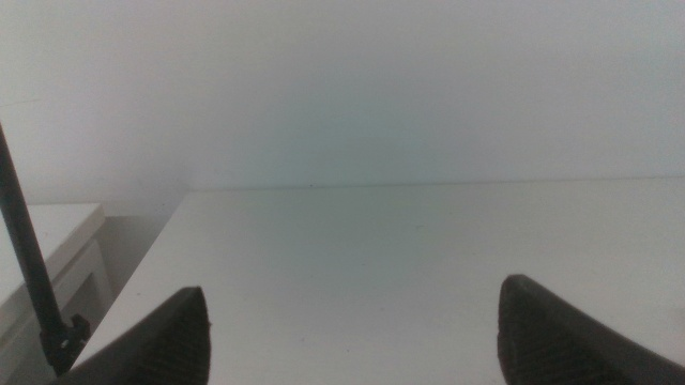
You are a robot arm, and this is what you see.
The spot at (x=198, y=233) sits 564 millimeters from the camera.
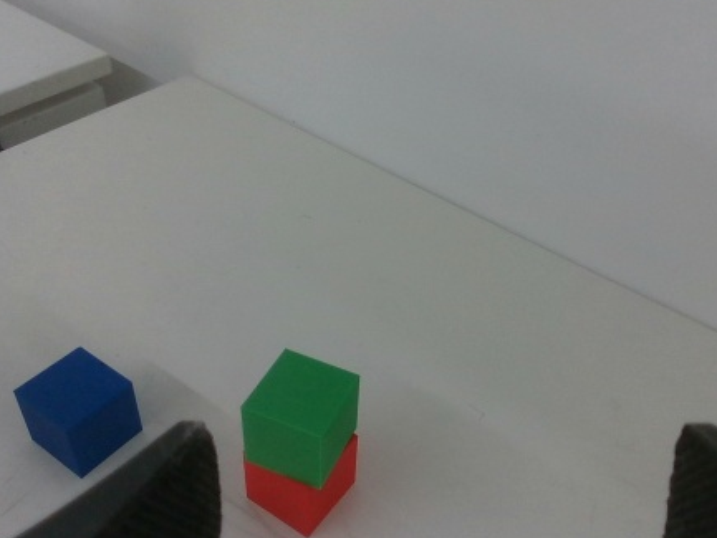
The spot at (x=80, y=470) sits 494 millimeters from the camera.
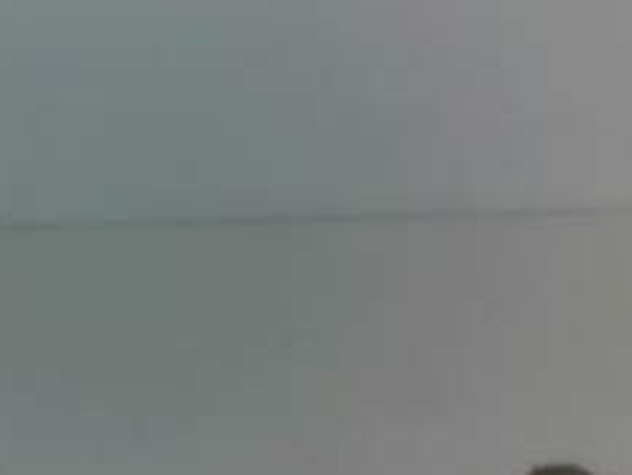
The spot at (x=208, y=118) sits 634 millimeters from the camera.
